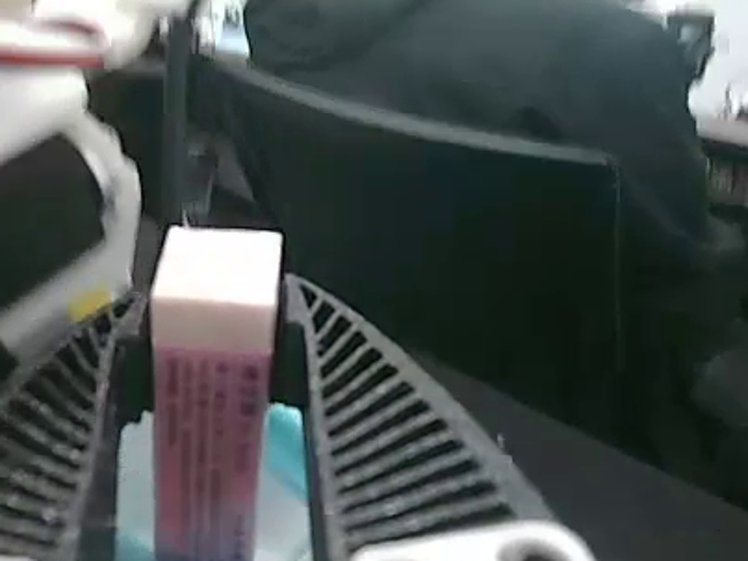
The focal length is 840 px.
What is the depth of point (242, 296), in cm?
11.5
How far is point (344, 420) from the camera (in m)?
0.096
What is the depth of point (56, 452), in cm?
9.0
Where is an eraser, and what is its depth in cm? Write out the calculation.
Pixel: (216, 417)
Endpoints: (154, 400), (267, 409)
Span in pixels = √((267 - 154)² + (409 - 400)²) = 113 px
True span ≈ 1.6 cm
Depth = focal length · true span / span in pixels = 840 · 1.6 / 113 = 11.9 cm
